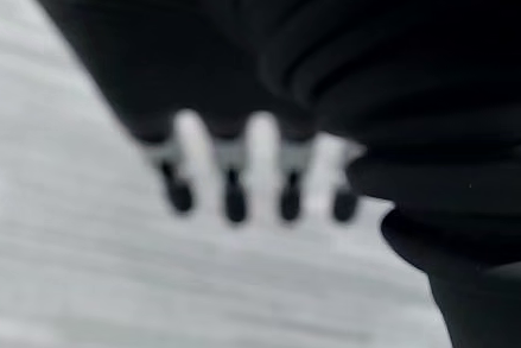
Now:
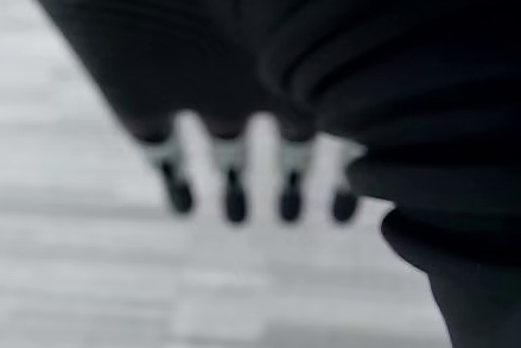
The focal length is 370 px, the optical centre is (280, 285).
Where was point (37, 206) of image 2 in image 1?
out of view
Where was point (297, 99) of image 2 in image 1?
on the gripper
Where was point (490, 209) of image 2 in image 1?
on the gripper
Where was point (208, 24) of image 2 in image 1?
on the gripper
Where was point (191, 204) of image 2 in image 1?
on the gripper
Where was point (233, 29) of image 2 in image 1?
on the gripper
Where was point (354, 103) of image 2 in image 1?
on the gripper
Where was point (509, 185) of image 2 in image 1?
on the gripper
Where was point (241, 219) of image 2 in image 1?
on the gripper
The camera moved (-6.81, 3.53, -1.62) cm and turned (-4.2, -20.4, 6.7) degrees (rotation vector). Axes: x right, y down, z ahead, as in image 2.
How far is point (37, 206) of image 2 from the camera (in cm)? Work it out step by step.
In image 1: out of view, so can't triangulate
Depth by eye: about 57.1 cm
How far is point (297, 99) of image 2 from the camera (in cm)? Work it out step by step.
In image 1: it moves with the camera, so can't triangulate
Depth by eye: about 8.1 cm
